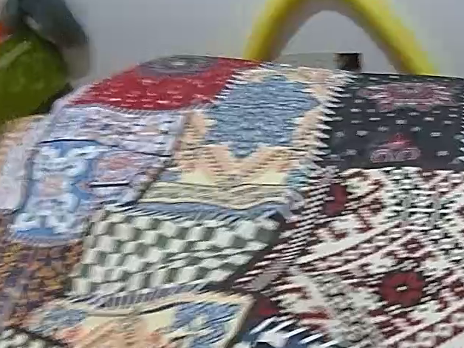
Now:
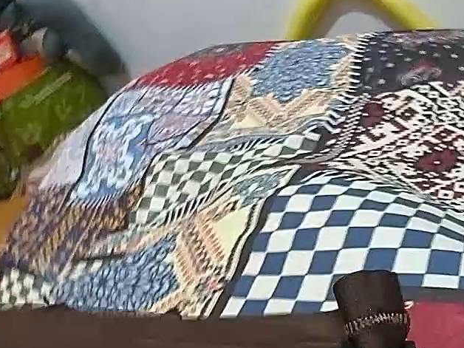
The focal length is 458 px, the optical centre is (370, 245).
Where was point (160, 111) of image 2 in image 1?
[107, 142]
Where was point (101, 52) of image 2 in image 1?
[62, 23]
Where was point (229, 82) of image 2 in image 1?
[183, 116]
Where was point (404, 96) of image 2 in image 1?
[374, 178]
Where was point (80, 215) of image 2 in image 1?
[19, 254]
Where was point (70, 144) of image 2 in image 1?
[12, 160]
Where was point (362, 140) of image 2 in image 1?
[321, 237]
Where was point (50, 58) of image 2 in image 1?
[10, 25]
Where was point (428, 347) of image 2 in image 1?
out of view
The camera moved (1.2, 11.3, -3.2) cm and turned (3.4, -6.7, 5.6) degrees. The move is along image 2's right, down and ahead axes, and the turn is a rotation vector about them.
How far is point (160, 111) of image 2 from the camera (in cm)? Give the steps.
Same point in image 1: (107, 142)
Lens distortion: too large to triangulate
Depth by eye ≈ 55.0 cm
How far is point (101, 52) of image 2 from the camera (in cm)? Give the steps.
Same point in image 1: (62, 23)
Lens distortion: too large to triangulate
Depth by eye ≈ 131.0 cm
